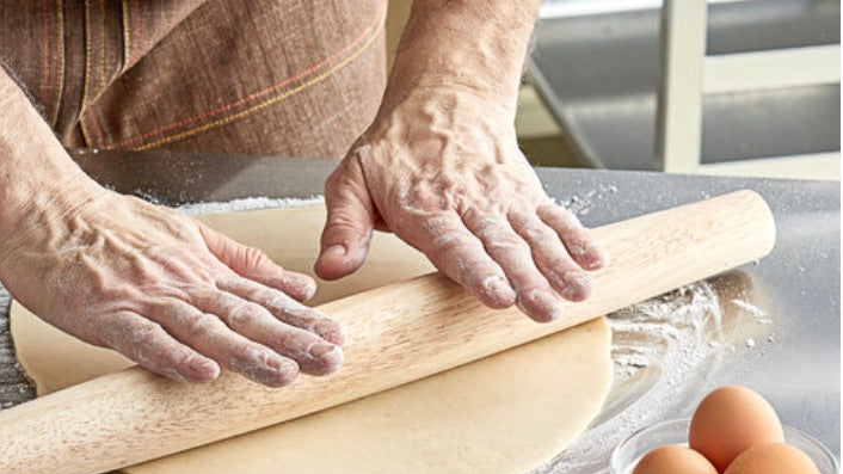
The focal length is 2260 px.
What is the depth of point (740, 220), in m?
1.420
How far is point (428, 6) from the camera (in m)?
1.558
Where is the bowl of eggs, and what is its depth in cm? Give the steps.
Pixel: (727, 456)
Endpoints: (613, 451), (837, 461)
Span in the image = sqrt((837 - 613)^2 + (461 - 451)^2) = 224 px
Actual span ≈ 11.4 cm
Depth = focal length * actual span / span in the image = 2260 * 11.4 / 224 = 115.0 cm
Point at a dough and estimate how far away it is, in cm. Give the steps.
Pixel: (379, 426)
Endpoints: (35, 383), (594, 417)
Span in the image = sqrt((594 - 35)^2 + (417 - 383)^2) = 560 px
Actual span ≈ 31.5 cm
Depth = focal length * actual span / span in the image = 2260 * 31.5 / 560 = 127.1 cm
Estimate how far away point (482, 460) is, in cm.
124.1
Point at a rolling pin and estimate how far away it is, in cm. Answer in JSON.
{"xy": [247, 406], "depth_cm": 124.8}
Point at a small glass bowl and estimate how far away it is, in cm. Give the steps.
Pixel: (681, 436)
Endpoints: (614, 453), (838, 467)
Span in the image = sqrt((838 - 614)^2 + (467 - 453)^2) = 224 px
Actual span ≈ 11.9 cm
Depth = focal length * actual span / span in the image = 2260 * 11.9 / 224 = 120.1 cm
